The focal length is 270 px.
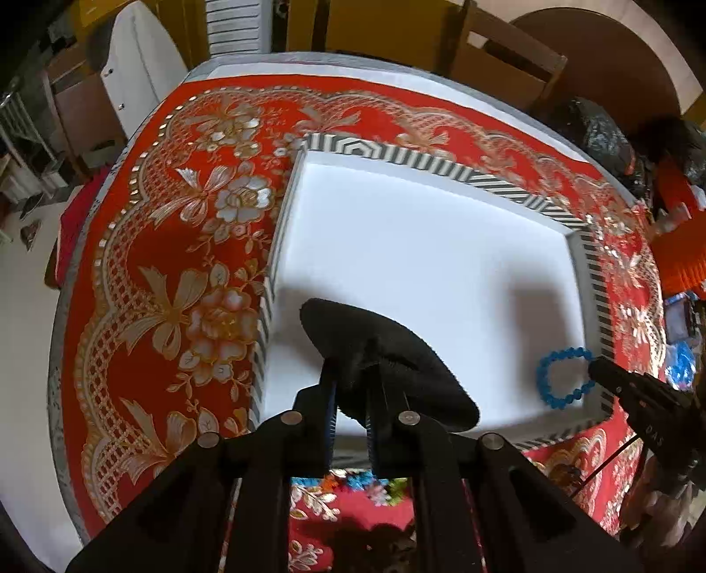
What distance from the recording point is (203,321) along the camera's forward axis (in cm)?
16.6

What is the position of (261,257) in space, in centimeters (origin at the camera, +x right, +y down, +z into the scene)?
(-6.7, -2.8, 18.7)

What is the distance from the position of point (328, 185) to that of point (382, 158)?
0.167ft

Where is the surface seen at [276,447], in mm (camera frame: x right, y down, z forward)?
(-20, 40, 62)

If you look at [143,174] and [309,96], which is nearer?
[143,174]

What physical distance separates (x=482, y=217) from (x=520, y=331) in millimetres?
113

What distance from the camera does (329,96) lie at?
26.1cm

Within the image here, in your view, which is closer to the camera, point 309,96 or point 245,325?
point 245,325

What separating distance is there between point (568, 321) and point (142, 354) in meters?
0.389

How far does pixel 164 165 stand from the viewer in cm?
19.7

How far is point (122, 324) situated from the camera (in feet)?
0.494

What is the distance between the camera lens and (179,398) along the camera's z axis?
0.481ft

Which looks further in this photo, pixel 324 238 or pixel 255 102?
pixel 255 102

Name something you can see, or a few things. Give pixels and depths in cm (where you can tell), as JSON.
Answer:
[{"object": "red cloth", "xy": [177, 221], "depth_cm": 18.3}, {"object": "black bag", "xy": [595, 132]}, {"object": "black velvet oval cushion", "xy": [388, 352], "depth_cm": 13.0}]

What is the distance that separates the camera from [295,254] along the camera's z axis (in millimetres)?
190

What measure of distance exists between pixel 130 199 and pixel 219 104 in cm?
15.6

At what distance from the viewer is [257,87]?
252 mm

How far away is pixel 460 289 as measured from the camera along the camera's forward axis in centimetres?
20.5
